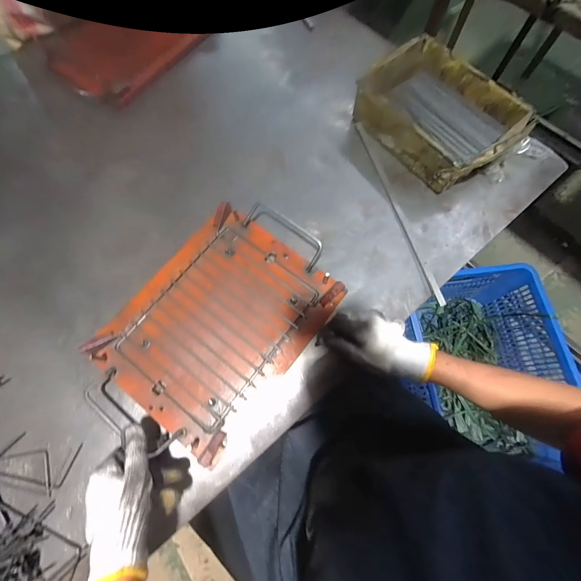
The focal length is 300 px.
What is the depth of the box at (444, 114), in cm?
52.1
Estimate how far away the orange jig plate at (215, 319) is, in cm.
43.7
